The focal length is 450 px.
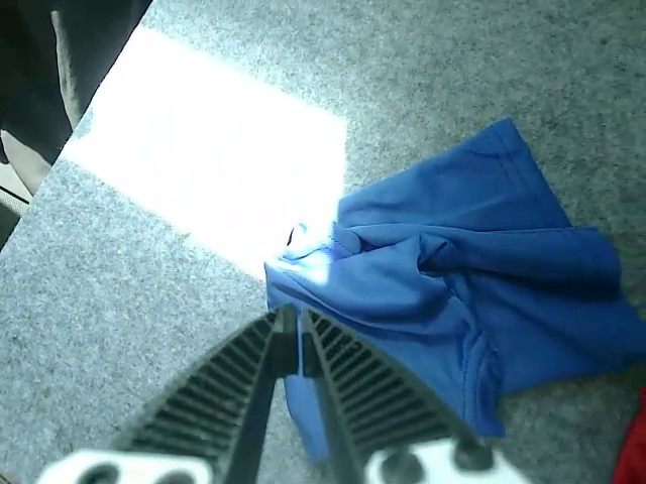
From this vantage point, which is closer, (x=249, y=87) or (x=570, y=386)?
(x=570, y=386)

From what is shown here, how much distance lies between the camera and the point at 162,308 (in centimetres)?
33.0

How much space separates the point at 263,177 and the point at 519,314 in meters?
0.192

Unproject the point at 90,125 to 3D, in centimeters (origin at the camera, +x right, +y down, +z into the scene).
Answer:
(-18.4, -9.3, 36.5)

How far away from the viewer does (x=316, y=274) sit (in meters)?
0.278

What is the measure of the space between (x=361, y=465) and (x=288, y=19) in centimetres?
34.1

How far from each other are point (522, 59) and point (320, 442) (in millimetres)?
280

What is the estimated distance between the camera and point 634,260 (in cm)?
27.7

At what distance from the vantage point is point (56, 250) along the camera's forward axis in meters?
0.354

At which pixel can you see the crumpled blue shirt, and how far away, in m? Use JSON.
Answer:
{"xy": [474, 273], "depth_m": 0.280}

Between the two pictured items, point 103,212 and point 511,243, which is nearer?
point 511,243

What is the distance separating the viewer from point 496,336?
27.8cm

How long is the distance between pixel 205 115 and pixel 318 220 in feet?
0.400

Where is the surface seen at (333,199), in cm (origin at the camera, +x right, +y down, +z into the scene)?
(0.9, -3.0, 31.8)

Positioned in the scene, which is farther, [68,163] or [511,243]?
[68,163]

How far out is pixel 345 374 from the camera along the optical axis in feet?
0.331

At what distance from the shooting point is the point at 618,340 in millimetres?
253

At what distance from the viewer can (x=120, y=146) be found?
35.7 centimetres
